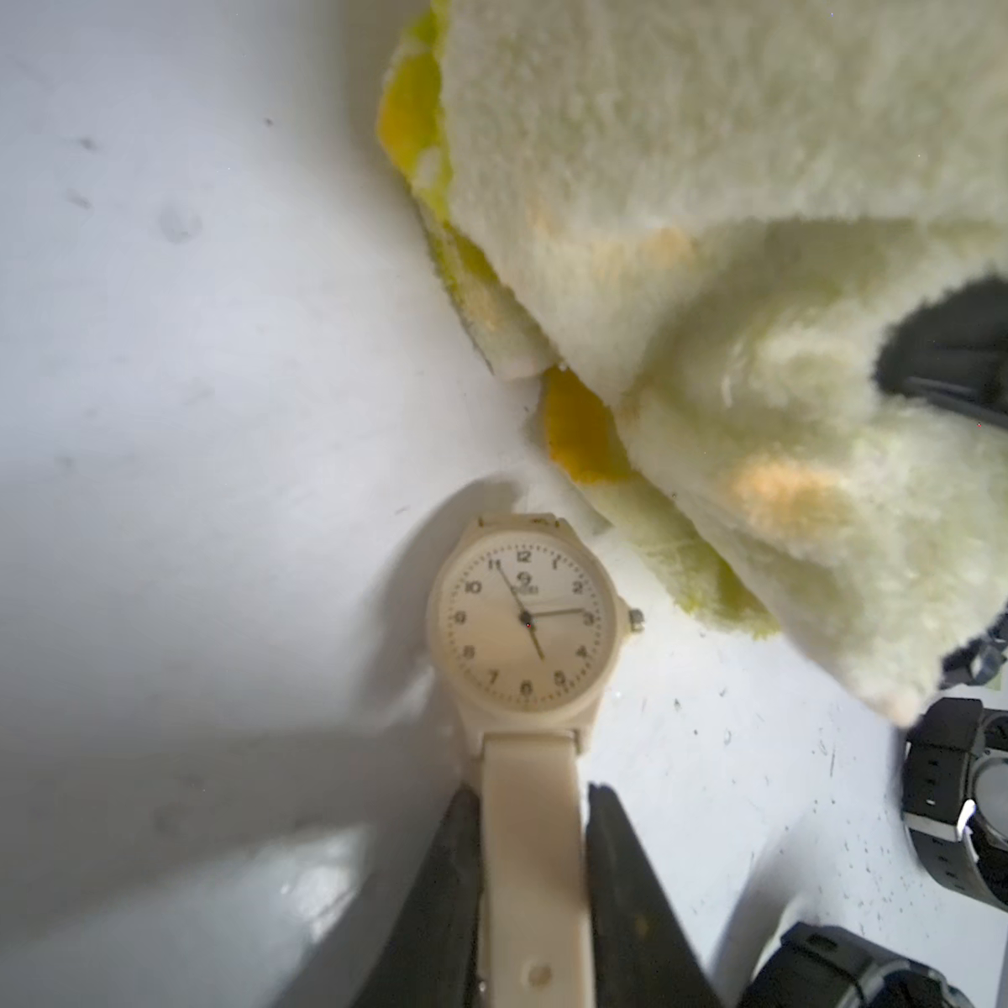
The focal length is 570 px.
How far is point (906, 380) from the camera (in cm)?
6.6
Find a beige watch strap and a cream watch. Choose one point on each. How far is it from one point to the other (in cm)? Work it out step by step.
Beige watch strap: at (540, 929), depth: about 7.4 cm
Cream watch: at (529, 621), depth: about 8.9 cm
Difference across the image: about 3.5 cm
Depth difference = 8.9 - 7.4 = 1.5 cm
Total distance = sqrt(difference across the image^2 + depth difference^2) = sqrt(3.5^2 + 1.5^2) = 3.8 cm
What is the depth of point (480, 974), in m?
0.073
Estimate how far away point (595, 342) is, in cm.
8.1
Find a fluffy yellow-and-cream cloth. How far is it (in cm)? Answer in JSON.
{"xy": [702, 183], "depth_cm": 5.9}
